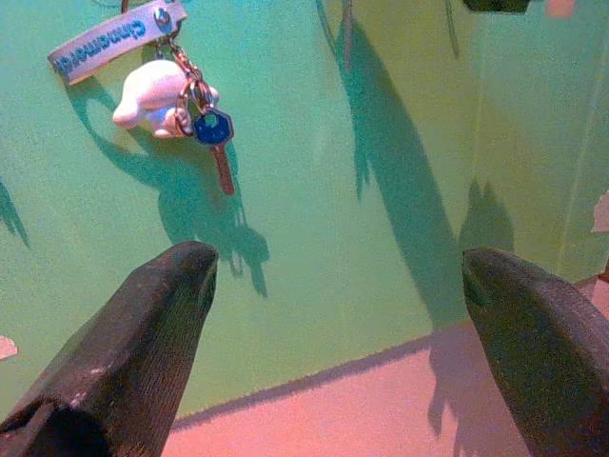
Out of the surface at (114, 17) and the surface at (548, 122), closest to the camera is the surface at (114, 17).
In this image, the depth of the surface at (367, 155) is roughly 27 centimetres.
The estimated depth of the surface at (387, 205) from the camera is 29 centimetres.
In this image, the depth of the surface at (29, 333) is roughly 24 centimetres.
Going straight from the surface at (387, 205) to the surface at (582, 443) covers 24 centimetres.
The surface at (582, 443) appears at a camera distance of 6 centimetres.
The estimated depth of the surface at (360, 386) from the camera is 36 centimetres.
